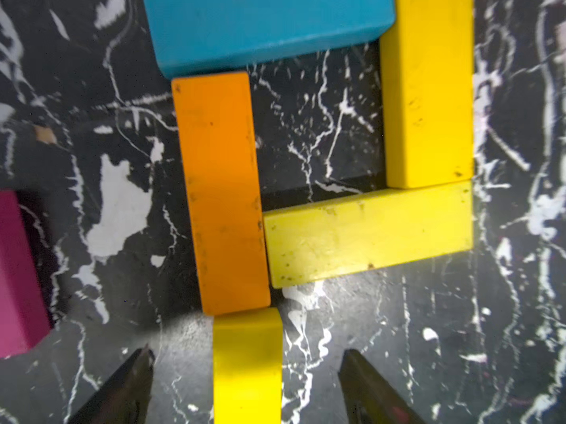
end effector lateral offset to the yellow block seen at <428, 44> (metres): 0.07 right
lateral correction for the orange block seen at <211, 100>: left
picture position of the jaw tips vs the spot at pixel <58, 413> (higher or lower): higher
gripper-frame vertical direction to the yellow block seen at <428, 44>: up
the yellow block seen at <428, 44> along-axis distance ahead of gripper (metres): 0.05
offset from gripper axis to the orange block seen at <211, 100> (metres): 0.01 left, 0.08 up
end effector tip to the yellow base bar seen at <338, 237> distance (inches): 2
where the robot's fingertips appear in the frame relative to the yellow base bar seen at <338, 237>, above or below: below
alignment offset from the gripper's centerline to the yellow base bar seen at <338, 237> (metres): 0.04 right, 0.03 up
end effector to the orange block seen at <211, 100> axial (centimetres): 4
